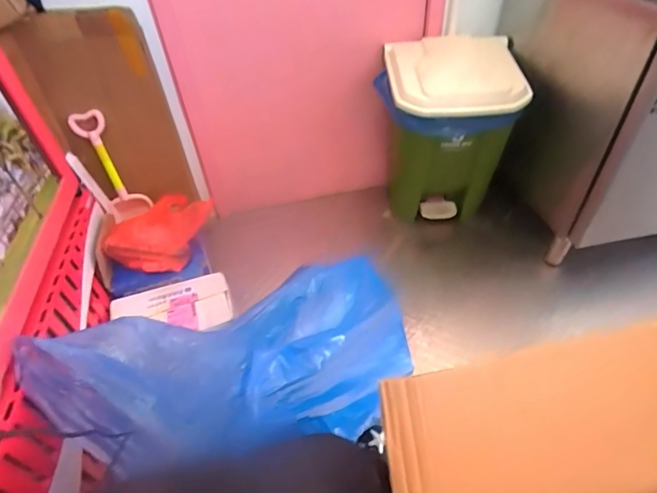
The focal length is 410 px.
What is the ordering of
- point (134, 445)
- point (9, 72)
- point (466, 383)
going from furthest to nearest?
1. point (9, 72)
2. point (134, 445)
3. point (466, 383)

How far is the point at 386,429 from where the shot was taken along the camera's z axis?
0.453 metres

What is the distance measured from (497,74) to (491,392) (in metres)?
0.981

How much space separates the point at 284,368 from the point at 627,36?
1165mm

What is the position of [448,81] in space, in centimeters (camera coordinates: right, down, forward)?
(33.7, -46.2, 116.1)

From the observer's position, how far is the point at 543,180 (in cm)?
148.5

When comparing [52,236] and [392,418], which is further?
[52,236]

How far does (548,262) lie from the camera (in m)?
1.376

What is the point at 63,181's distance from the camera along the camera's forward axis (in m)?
1.026

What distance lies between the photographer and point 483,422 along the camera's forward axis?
451mm

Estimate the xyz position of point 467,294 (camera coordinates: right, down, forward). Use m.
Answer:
(0.456, 0.158, 1.362)

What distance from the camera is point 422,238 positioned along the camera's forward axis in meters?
1.511

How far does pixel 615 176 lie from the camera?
1039 millimetres

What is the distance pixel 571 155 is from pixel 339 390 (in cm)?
116.7

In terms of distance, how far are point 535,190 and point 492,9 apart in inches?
25.03

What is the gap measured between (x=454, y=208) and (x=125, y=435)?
124.2cm

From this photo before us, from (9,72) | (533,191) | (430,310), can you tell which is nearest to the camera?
(9,72)

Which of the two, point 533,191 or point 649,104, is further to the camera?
point 533,191

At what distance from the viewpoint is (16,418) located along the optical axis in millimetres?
688

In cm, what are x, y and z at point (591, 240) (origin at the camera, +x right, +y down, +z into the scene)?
(75.1, -1.8, 118.5)

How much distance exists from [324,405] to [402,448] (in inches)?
9.43

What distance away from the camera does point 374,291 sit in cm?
90.5
